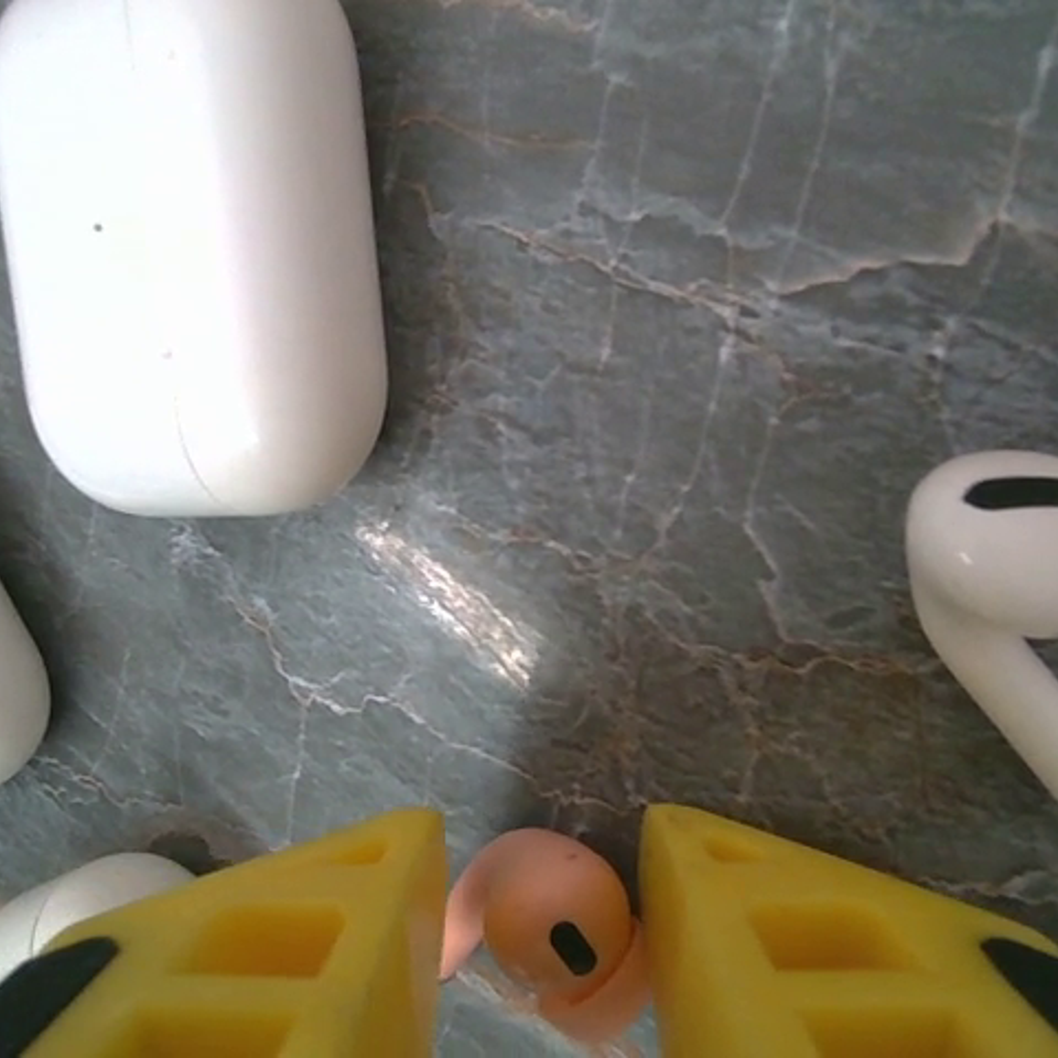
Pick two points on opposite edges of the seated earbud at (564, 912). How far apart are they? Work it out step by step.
Physical size ≈ 1.5 cm
Endpoints: (531, 987), (592, 853)
Apparent size = √((592 − 531)² + (987 − 853)²) = 147 px
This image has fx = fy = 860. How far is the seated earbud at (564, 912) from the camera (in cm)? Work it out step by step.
Distance = focal length × physical size / apparent size = 860 × 1.5 / 147 = 8.8 cm
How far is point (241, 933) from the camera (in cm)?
7.1
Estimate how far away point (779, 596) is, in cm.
8.4
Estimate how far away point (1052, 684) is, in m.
0.071
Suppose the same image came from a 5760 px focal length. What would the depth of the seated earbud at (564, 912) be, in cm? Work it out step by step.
Distance = focal length × physical size / apparent size = 5760 × 1.5 / 147 = 58.8 cm
